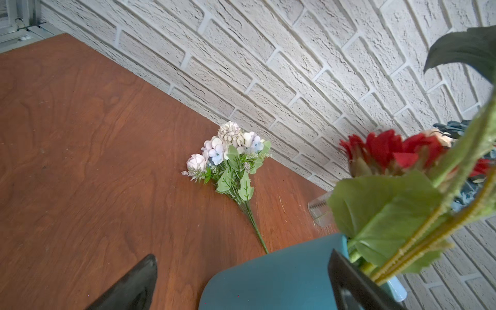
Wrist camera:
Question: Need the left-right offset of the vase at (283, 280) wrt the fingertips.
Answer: right 1.4 inches

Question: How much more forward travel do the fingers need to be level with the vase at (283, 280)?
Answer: around 1.3 inches

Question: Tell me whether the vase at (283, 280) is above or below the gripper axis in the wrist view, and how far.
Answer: down 3.0 inches

